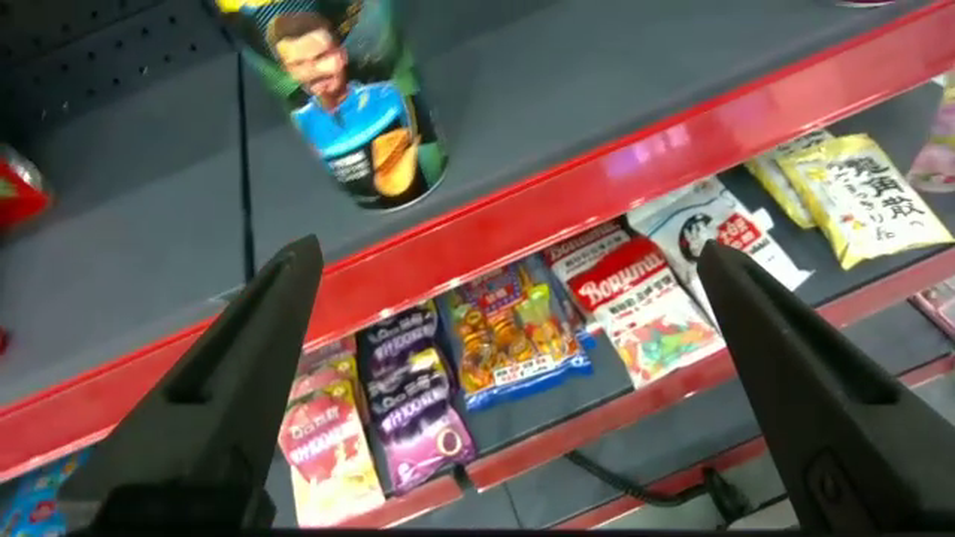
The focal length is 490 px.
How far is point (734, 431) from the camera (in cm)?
91.5
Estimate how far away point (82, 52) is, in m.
0.414
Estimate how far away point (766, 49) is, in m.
0.260
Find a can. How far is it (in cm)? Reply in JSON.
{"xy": [326, 52], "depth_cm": 19.4}
